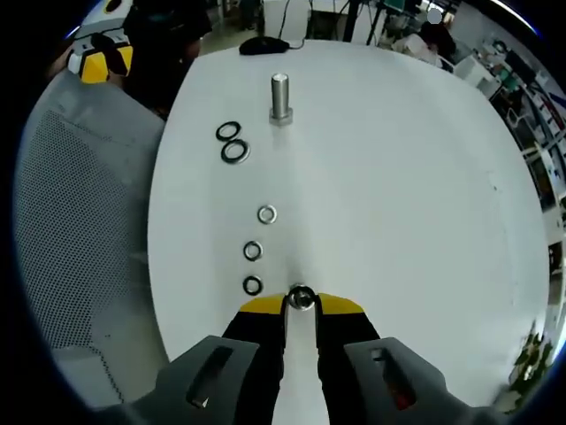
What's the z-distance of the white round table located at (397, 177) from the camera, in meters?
about 0.21 meters

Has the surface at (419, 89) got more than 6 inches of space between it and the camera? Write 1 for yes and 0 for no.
1

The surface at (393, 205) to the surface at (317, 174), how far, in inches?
about 4 inches

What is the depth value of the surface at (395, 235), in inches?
about 7 inches

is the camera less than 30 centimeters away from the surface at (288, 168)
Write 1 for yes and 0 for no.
1

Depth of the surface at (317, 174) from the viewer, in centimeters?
about 20 centimeters

